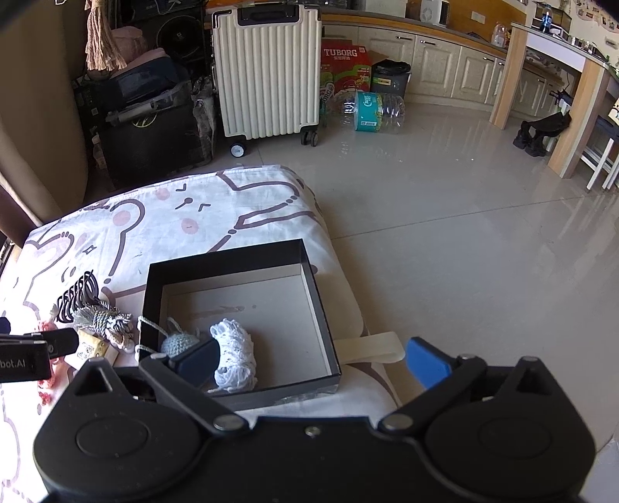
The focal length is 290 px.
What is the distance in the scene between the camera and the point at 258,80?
0.769 metres

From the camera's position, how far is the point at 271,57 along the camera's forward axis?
2.352 feet

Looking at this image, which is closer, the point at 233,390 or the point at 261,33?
the point at 233,390

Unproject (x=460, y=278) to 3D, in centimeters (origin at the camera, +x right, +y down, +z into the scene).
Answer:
(34.5, 2.3, 62.6)

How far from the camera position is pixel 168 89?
0.747m

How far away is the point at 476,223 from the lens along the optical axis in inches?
29.68

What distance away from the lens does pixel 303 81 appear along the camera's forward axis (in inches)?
31.85

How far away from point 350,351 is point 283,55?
34.34 inches

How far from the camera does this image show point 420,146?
105.0 cm

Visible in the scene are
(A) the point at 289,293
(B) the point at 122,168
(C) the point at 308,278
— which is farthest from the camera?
(B) the point at 122,168

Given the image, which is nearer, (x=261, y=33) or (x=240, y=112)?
(x=261, y=33)

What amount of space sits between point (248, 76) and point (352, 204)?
538 mm

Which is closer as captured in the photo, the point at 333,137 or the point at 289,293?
the point at 289,293

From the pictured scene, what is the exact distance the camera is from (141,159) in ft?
2.520

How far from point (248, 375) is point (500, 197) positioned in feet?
3.286

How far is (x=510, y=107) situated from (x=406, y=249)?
1476 mm

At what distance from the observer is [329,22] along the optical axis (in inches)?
39.10

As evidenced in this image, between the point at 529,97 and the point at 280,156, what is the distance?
6.943 ft

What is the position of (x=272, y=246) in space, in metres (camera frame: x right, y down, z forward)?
(-0.052, -0.027, 0.346)

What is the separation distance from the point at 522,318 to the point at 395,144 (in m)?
0.800

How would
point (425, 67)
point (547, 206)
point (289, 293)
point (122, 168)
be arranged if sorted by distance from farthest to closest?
1. point (425, 67)
2. point (547, 206)
3. point (122, 168)
4. point (289, 293)

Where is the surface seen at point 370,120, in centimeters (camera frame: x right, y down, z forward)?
(22.0, -58.8, 102.1)

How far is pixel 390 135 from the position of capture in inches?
43.04
